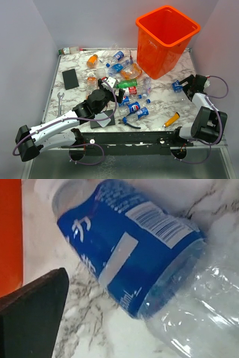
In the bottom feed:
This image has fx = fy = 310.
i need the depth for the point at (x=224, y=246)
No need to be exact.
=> 19 cm
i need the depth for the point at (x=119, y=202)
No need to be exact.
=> 18 cm
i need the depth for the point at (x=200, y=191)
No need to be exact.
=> 19 cm
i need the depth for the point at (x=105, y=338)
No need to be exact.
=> 27 cm
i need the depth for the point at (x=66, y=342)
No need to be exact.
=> 30 cm
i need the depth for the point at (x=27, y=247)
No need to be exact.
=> 30 cm
